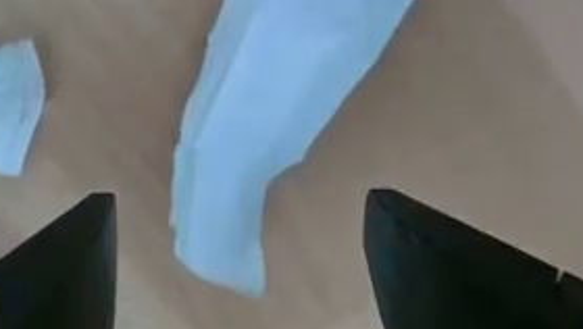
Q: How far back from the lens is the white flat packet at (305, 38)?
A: roughly 12.7 cm
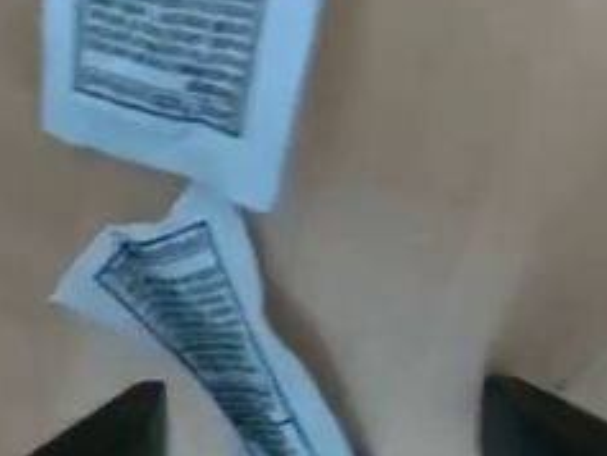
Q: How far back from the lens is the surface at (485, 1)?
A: roughly 8.8 cm
